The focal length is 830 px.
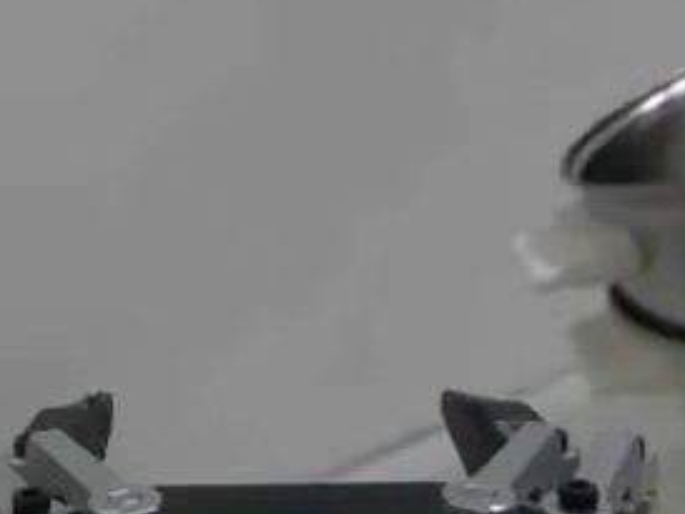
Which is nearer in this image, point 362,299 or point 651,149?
point 651,149

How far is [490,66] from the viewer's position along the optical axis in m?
0.676

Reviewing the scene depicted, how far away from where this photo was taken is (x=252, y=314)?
0.701 meters

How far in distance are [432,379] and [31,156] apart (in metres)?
0.389

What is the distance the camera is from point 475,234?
0.704 m

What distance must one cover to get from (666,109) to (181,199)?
36.9cm

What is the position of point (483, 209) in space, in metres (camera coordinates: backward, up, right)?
(-0.700, 0.040, 0.113)

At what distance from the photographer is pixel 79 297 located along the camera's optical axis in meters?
0.685

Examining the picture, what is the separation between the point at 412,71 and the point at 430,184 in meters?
0.093

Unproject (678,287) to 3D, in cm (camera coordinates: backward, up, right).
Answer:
(-35.0, -1.1, 13.3)

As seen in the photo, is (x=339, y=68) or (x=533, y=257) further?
(x=339, y=68)

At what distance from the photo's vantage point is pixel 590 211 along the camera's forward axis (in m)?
0.382

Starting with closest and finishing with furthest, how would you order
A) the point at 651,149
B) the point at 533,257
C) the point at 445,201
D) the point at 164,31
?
the point at 533,257, the point at 651,149, the point at 164,31, the point at 445,201

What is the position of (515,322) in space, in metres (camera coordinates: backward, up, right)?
(-0.723, -0.054, 0.143)

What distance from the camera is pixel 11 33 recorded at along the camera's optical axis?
2.090ft

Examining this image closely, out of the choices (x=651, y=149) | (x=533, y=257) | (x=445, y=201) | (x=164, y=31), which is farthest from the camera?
(x=445, y=201)

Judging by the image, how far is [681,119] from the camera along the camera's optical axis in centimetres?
49.5

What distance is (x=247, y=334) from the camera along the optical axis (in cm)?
70.5

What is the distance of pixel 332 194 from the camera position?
0.686 meters

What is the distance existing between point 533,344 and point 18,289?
1.445 feet

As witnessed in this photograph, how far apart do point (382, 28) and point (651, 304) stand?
0.363 metres

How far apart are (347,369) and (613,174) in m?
0.324

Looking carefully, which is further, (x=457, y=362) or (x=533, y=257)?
(x=457, y=362)
